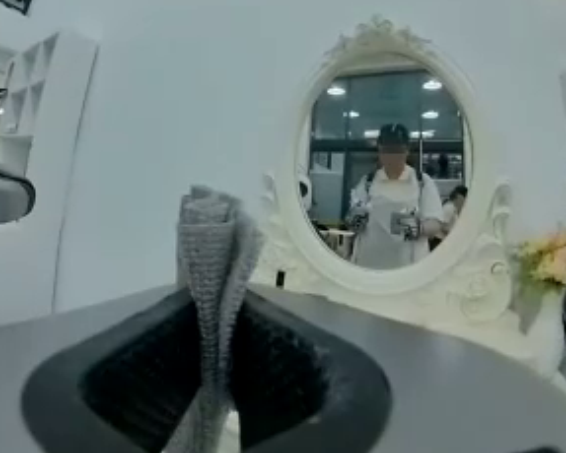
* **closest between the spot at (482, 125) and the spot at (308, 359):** the spot at (308, 359)
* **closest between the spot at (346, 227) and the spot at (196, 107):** the spot at (346, 227)
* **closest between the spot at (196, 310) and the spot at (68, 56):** the spot at (196, 310)
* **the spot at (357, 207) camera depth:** 31.3 in
